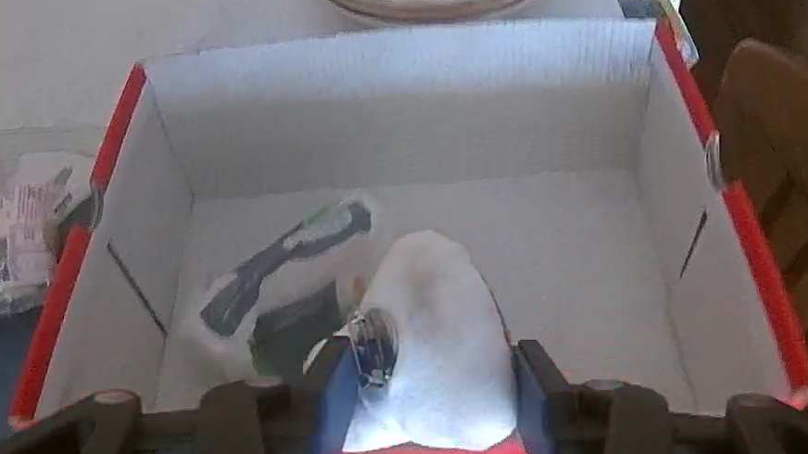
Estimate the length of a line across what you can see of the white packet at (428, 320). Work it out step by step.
Real size ≈ 4.7 cm
Edge pixels: (427, 231), (430, 446)
Size in the image = √((430 - 427)² + (446 - 231)²) = 215 px
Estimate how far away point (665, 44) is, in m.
0.329
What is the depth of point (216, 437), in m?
0.079
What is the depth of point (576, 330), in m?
0.344
